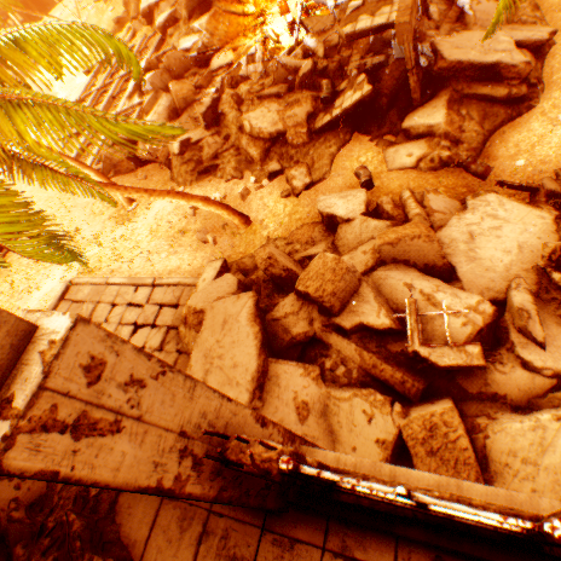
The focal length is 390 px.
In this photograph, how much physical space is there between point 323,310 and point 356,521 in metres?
6.42

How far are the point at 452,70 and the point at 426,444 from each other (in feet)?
40.4

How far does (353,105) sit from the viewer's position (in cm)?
1423

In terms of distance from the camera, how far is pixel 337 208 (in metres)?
12.7

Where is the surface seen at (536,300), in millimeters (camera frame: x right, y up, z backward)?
(5992, -449, -8749)

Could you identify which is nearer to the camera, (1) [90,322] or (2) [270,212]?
(1) [90,322]

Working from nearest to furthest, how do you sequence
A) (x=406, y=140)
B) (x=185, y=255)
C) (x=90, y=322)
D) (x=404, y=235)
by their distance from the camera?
(x=90, y=322), (x=404, y=235), (x=406, y=140), (x=185, y=255)

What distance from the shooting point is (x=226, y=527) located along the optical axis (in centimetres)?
360

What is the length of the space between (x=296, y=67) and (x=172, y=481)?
1855 centimetres

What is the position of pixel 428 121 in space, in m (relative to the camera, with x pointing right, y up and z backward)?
(5.24, 5.63, -12.99)

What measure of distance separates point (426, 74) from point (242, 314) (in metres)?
11.8

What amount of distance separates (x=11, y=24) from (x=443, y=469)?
89.3 metres

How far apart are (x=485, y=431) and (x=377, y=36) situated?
52.7ft

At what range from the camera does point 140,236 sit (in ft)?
59.1

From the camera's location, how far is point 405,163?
43.9 ft

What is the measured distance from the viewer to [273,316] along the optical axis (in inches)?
399

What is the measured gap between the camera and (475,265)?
9.63 meters

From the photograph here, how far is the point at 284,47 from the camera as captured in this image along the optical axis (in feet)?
65.6

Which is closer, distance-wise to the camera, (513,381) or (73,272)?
(513,381)

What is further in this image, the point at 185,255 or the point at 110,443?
the point at 185,255

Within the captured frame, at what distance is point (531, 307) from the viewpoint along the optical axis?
8.20 m

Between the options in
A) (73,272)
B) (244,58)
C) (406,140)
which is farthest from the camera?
(244,58)

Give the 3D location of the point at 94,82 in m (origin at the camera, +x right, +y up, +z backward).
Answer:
(-15.93, 17.15, -33.28)
